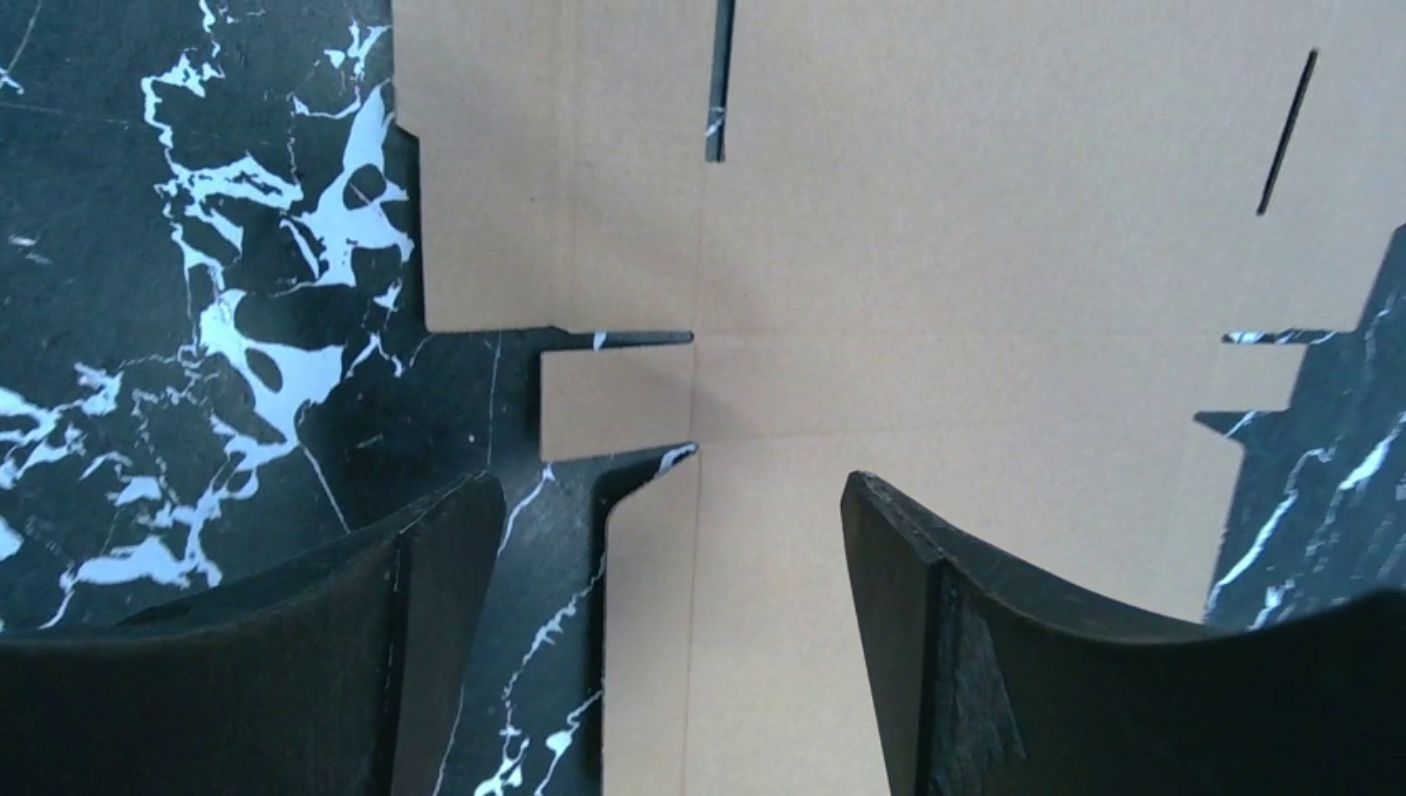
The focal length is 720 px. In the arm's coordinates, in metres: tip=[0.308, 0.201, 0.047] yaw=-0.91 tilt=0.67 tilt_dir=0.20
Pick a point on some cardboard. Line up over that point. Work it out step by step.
Cardboard: pixel (959, 266)
Going straight down, the gripper lands at: (626, 439)
Error right in the image ≈ 0.096 m
Error up in the image ≈ 0.039 m
Image right, in the arm's axes = (cos(yaw), sin(yaw)) = (cos(-0.91), sin(-0.91)) = (0.614, -0.790)
Image up, in the arm's axes = (-sin(yaw), cos(yaw)) = (0.790, 0.614)
Move = error right × image right + error up × image up = 0.096 × (0.614, -0.790) + 0.039 × (0.790, 0.614) = (0.090, -0.052) m
Goal = tip + move = (0.308, 0.201) + (0.090, -0.052) = (0.398, 0.149) m
Distance to move = √(0.090² + (-0.052)²) = 0.104 m
Lined up before the move (within 0.02 m)? 0.104 ≥ 0.02, so no
